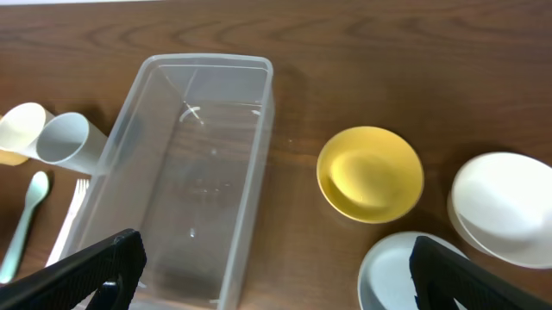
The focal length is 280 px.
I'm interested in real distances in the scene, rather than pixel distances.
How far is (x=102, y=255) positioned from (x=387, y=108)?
40.0cm

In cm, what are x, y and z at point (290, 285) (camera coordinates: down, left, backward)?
(15.8, -2.0, -33.3)

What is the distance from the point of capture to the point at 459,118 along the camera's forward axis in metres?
0.380

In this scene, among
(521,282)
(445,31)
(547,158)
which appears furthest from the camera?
(445,31)

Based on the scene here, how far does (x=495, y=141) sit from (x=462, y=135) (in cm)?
3.9

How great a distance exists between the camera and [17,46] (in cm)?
59.8

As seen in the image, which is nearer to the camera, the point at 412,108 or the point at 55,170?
the point at 412,108

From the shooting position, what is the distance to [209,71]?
15.11 inches

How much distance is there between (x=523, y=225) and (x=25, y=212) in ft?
2.215

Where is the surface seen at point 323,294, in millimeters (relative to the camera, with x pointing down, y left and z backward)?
(164, -59, -324)

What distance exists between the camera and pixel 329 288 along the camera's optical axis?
0.326 m

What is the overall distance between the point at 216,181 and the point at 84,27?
48.2 cm

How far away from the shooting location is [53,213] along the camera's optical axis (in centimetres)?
42.5

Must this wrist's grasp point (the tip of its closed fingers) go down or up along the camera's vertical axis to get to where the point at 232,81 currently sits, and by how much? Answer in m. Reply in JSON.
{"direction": "up", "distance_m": 0.138}

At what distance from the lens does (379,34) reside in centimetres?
45.7

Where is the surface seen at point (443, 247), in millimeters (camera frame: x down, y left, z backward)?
(27, -50, -81)

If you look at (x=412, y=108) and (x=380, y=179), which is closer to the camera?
(x=380, y=179)

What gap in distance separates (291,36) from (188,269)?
401mm

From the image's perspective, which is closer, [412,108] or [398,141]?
[398,141]

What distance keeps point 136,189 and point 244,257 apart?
17.3cm

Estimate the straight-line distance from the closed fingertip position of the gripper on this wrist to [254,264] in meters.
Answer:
0.276

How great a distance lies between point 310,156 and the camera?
15.47 inches

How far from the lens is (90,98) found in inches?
19.91

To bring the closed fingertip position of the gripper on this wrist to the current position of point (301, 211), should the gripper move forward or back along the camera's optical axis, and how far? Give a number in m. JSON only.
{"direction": "forward", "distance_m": 0.271}

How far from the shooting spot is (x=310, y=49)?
0.468m

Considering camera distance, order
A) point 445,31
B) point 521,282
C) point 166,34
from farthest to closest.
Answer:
point 166,34 → point 445,31 → point 521,282

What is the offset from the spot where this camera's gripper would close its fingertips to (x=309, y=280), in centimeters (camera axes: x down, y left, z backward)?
(11.6, -4.3, -23.8)
